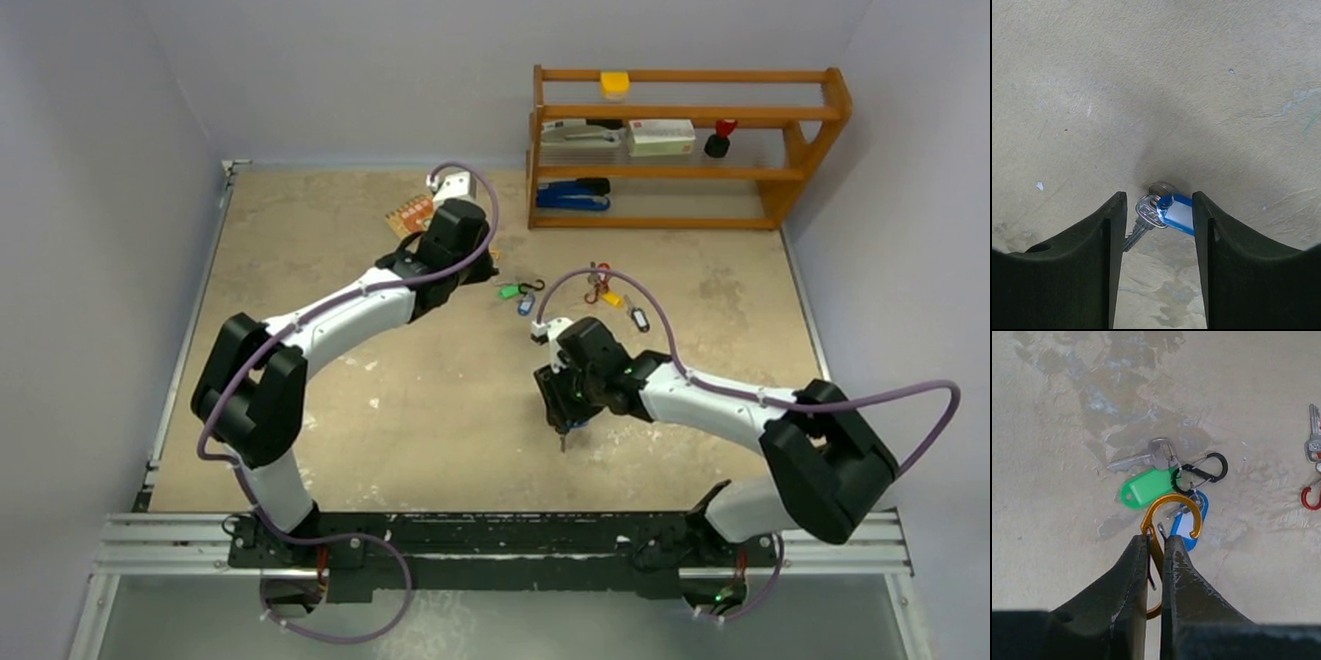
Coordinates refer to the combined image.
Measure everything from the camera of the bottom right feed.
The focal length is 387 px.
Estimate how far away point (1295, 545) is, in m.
0.33
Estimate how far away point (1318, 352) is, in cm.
35.8
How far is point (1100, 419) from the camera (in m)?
0.28
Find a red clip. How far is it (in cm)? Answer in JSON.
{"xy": [1319, 494], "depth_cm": 34.5}
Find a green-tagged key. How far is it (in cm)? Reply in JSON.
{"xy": [1143, 485], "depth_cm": 28.5}
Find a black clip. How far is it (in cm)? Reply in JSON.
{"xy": [1205, 471], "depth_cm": 30.7}
